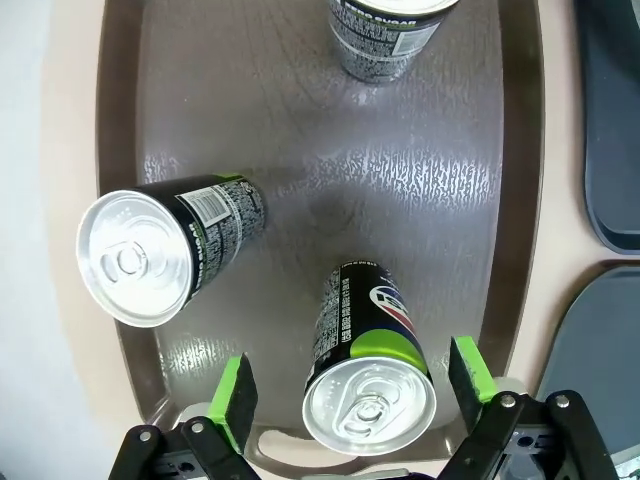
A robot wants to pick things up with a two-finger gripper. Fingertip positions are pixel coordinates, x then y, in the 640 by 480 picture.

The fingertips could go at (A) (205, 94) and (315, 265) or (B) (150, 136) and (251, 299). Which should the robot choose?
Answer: B

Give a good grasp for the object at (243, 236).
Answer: [[125, 165], [207, 313]]

